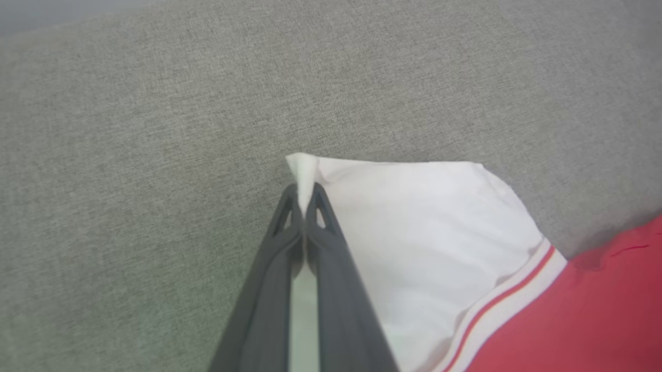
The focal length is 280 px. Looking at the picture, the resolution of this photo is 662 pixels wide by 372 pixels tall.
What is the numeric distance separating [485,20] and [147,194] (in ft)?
0.835

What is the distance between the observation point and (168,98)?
151 millimetres

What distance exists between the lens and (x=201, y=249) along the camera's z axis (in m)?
0.139

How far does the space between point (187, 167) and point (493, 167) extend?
0.589ft

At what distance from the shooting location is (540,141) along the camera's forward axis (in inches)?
7.40

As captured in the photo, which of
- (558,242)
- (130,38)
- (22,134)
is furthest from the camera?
(558,242)

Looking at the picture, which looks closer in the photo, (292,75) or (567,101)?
(292,75)

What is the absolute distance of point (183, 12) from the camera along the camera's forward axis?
0.544 ft

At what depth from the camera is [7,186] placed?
0.128 metres

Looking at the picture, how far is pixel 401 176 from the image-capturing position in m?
0.156

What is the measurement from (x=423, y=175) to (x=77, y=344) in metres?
0.190

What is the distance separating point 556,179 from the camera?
18.5 cm

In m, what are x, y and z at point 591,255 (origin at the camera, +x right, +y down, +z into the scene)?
(0.164, 0.044, 0.179)

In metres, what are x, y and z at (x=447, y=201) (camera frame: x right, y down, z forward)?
(0.064, 0.008, 0.157)

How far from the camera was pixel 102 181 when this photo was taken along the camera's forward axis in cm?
13.6

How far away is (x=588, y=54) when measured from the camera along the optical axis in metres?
0.216

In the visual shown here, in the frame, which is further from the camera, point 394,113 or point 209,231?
point 394,113

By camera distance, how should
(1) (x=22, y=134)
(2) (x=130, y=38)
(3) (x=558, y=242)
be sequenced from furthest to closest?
1. (3) (x=558, y=242)
2. (2) (x=130, y=38)
3. (1) (x=22, y=134)

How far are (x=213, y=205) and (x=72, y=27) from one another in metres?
0.142

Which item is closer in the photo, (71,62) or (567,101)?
(71,62)

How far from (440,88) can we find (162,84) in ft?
0.561

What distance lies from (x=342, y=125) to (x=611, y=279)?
0.190m

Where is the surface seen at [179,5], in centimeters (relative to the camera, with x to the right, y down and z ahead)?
(-9.8, -11.6, 16.7)
